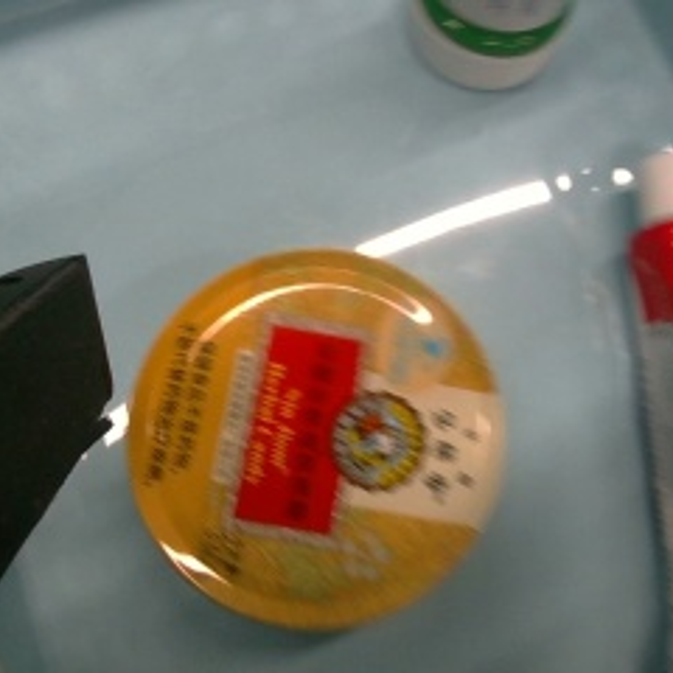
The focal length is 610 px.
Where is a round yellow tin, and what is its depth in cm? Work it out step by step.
Position in the image: (315, 436)
Edges: (315, 250), (315, 626)
Size in pixels = 626 - 250 = 376 px
Real size ≈ 6.6 cm
Distance from the camera = focal length · real size / size in pixels = 610 · 6.6 / 376 = 10.7 cm
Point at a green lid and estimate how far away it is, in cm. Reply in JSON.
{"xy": [492, 32], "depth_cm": 13.9}
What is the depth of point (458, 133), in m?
0.153
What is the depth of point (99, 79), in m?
0.147
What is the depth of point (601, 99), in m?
0.159
